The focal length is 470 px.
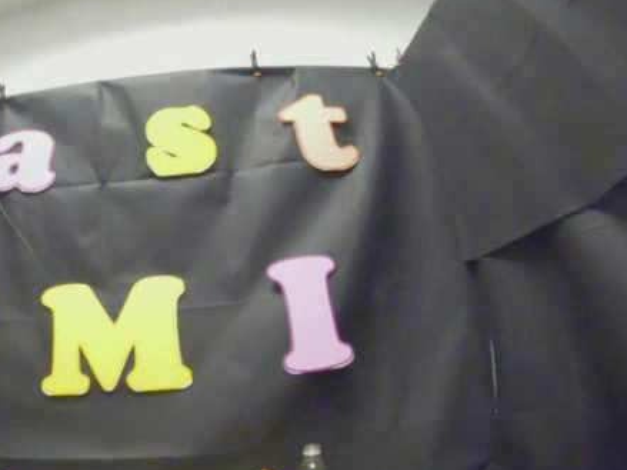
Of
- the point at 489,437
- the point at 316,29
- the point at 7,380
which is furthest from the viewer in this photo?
the point at 316,29

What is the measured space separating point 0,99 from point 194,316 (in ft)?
3.589

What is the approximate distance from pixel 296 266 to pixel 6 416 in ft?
2.684

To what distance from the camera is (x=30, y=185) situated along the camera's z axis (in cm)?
110.6

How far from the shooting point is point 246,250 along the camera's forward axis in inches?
44.95

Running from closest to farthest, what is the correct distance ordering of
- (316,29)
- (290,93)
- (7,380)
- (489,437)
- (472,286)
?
(7,380) → (489,437) → (472,286) → (290,93) → (316,29)

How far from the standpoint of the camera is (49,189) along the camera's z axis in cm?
111.9

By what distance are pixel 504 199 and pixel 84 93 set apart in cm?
128.7

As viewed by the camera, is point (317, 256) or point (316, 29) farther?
point (316, 29)

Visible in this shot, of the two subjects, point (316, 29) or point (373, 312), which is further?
point (316, 29)

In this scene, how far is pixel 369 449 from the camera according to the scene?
0.945 m

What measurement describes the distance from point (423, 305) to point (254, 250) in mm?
451

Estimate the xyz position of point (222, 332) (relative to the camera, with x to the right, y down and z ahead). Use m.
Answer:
(-0.209, 0.256, 1.030)

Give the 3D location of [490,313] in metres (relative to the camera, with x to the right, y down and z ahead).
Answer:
(0.453, 0.189, 1.067)

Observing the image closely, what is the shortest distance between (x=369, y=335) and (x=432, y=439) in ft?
1.058

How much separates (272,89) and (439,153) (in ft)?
1.890

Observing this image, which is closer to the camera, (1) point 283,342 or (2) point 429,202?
(1) point 283,342

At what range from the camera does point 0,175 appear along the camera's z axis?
1104 millimetres

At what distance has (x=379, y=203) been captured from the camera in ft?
4.065

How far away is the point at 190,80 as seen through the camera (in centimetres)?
141.8

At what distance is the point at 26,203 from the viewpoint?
3.539ft

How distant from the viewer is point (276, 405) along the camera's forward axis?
0.958 m

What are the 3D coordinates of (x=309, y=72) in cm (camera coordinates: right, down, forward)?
(3.1, -63.2, 151.6)
